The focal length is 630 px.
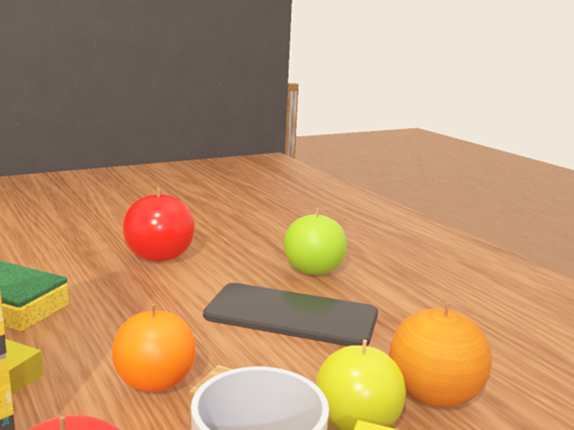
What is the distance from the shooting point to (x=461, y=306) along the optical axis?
647 millimetres

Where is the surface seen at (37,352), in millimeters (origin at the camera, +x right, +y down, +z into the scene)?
(-194, 107, 486)

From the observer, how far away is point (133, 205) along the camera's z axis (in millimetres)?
701

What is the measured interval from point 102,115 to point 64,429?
83.2 centimetres

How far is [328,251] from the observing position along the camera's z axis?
0.67 metres

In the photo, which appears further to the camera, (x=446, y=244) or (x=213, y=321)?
(x=446, y=244)

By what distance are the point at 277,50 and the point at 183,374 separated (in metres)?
0.86

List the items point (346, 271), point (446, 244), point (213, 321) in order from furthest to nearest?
point (446, 244)
point (346, 271)
point (213, 321)

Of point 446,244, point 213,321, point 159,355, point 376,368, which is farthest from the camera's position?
point 446,244

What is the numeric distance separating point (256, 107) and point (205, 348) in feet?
2.47

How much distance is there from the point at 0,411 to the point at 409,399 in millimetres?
291

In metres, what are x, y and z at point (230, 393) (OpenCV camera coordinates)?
(-0.031, 0.100, 0.351)

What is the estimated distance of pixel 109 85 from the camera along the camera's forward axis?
3.494ft

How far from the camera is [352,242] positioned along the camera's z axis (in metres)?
0.81

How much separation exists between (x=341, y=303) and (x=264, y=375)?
278 millimetres

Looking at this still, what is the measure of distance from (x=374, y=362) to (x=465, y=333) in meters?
0.08

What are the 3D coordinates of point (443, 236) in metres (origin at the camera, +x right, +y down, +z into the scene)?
(0.212, 0.029, 0.849)

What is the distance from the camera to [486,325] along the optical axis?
61.0 cm

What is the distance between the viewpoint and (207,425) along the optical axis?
1.124ft

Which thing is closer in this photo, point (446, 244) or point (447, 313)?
point (447, 313)

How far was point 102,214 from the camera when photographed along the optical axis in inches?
34.09

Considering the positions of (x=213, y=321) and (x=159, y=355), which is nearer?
(x=159, y=355)

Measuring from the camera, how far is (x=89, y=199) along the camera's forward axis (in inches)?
36.51
